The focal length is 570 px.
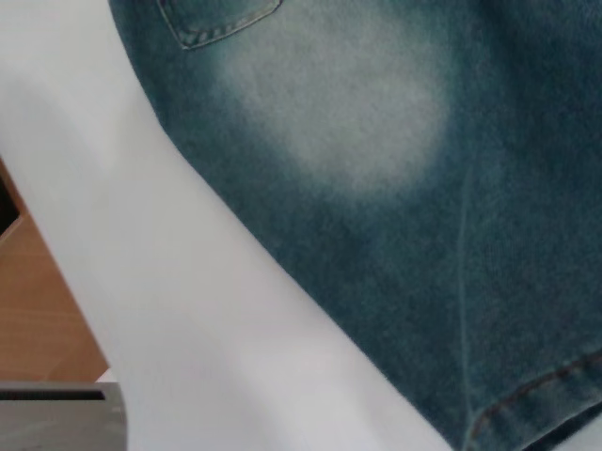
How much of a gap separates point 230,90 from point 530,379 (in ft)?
0.660

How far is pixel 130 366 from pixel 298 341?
0.093m

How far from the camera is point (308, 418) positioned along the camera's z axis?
0.244 m

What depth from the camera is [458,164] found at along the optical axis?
0.800ft

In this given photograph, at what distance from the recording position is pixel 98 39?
14.25 inches

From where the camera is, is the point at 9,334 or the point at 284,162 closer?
the point at 284,162

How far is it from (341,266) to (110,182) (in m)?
0.152

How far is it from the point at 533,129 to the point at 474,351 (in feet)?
0.303

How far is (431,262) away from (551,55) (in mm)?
98

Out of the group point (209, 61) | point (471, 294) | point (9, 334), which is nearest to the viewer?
point (471, 294)

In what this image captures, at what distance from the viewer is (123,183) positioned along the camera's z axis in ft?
1.056

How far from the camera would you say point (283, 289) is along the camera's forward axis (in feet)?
0.867

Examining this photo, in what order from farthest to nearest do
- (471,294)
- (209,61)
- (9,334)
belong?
(9,334) > (209,61) > (471,294)

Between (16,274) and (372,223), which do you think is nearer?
(372,223)

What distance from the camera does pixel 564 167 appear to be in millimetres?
225

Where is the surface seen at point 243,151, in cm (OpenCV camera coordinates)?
(-3.3, -3.9, 29.3)

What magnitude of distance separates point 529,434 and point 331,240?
0.365 feet

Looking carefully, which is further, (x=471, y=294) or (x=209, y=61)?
(x=209, y=61)

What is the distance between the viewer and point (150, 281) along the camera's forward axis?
29.7 centimetres

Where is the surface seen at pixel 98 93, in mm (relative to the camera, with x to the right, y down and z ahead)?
(-127, -81, 350)

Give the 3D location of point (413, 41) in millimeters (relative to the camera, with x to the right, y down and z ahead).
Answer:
(49, -86, 266)

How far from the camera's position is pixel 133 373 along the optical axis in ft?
0.940

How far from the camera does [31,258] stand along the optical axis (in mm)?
1470
